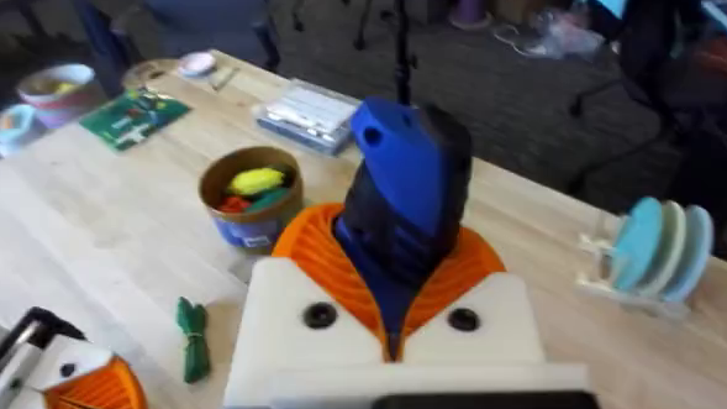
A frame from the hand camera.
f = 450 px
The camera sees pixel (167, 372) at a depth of 0.53 m.
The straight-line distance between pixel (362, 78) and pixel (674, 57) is 1.56 m.
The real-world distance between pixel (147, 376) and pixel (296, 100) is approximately 0.53 m.
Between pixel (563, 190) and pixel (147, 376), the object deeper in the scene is pixel (563, 190).
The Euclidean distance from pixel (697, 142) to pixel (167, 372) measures 1.61 m.
